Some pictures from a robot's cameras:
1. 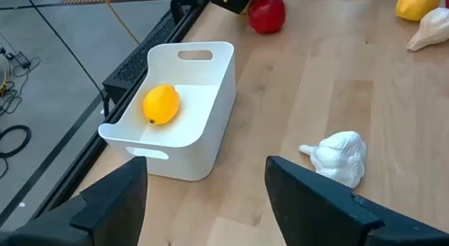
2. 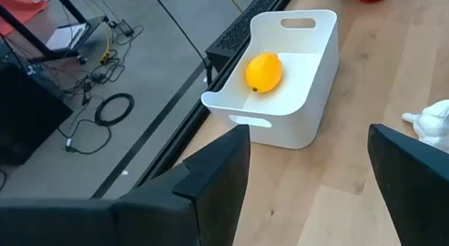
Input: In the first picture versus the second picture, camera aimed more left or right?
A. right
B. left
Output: A
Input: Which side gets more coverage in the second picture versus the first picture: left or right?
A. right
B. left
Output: B
